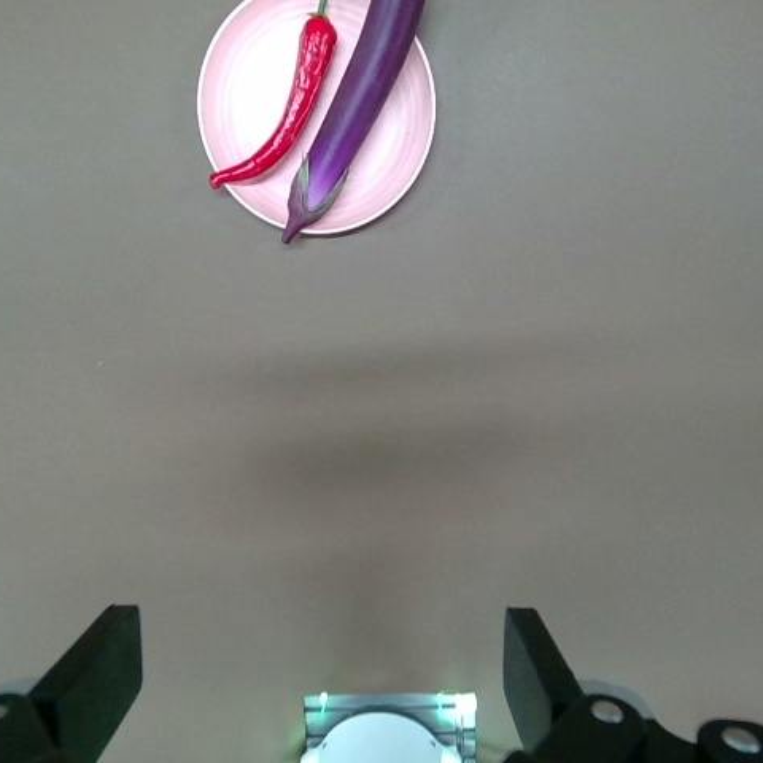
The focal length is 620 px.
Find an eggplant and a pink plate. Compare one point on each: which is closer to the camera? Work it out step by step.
Eggplant: at (379, 56), depth ~ 46.4 cm
Pink plate: at (251, 54), depth ~ 51.2 cm
Comparison: 46.4 < 51.2
Closer: eggplant
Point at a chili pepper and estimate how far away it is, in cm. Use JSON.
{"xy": [318, 38], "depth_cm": 48.6}
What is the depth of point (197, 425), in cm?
59.9
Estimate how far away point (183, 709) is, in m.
0.687
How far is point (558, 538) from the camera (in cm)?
61.4
